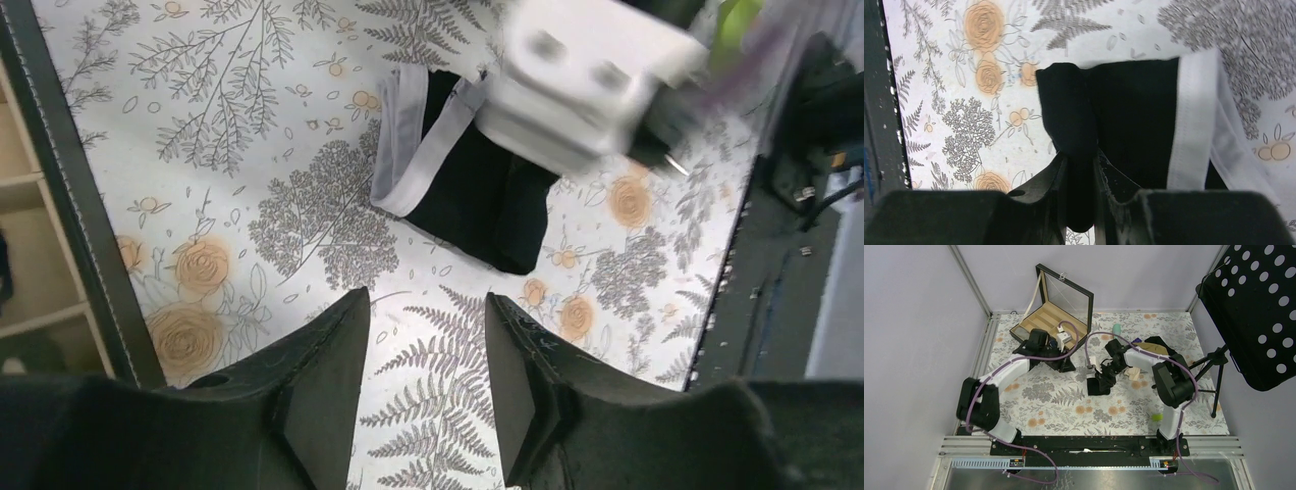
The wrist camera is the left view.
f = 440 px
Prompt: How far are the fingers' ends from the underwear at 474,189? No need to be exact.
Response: About 15 centimeters straight-line.

